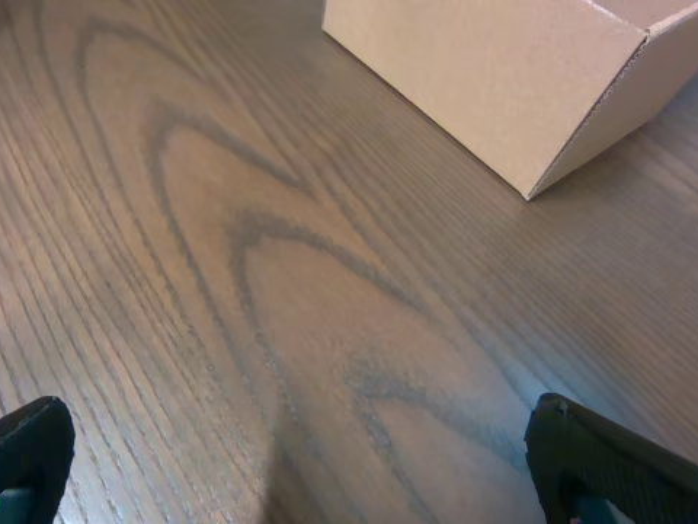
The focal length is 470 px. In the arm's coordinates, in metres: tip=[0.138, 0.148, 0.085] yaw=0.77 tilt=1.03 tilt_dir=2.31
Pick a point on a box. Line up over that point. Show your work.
Box: pixel (538, 74)
Spot straight below the gripper: (279, 501)
Offset right in the image ≈ 0.118 m
Offset up in the image ≈ 0.174 m
Image right, in the arm's axes = (cos(yaw), sin(yaw)) = (cos(0.77), sin(0.77)) = (0.718, 0.696)
Image up, in the arm's axes = (-sin(yaw), cos(yaw)) = (-0.696, 0.718)
Move = offset right * image right + offset up * image up = 0.118 * (0.718, 0.696) + 0.174 * (-0.696, 0.718) = (-0.036, 0.207) m
Target = tip + move = (0.138, 0.148) + (-0.036, 0.207) = (0.102, 0.355) m
Distance to move = sqrt((-0.036)^2 + 0.207^2) = 0.210 m
Lined up to begin with (within 0.02 m)? 0.210 >= 0.02, so no
